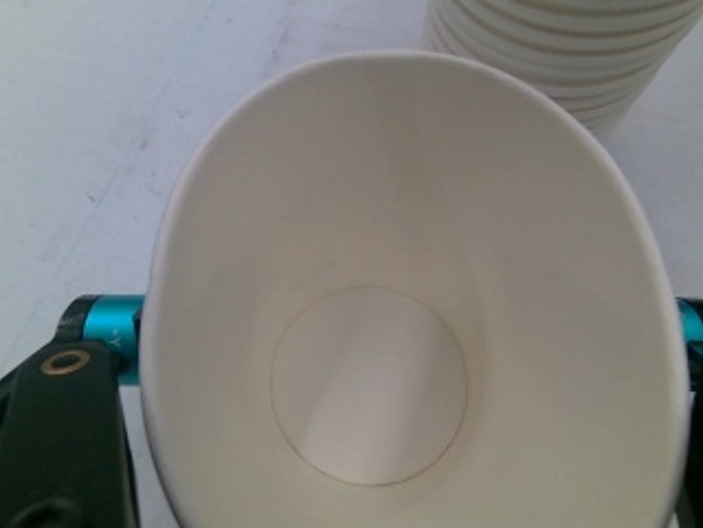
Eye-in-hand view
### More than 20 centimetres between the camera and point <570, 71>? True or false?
False

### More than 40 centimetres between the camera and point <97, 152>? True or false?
False

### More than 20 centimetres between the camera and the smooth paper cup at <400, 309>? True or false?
False

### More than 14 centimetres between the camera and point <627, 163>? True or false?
True

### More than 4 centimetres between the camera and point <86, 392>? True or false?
True

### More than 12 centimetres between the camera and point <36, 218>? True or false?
True

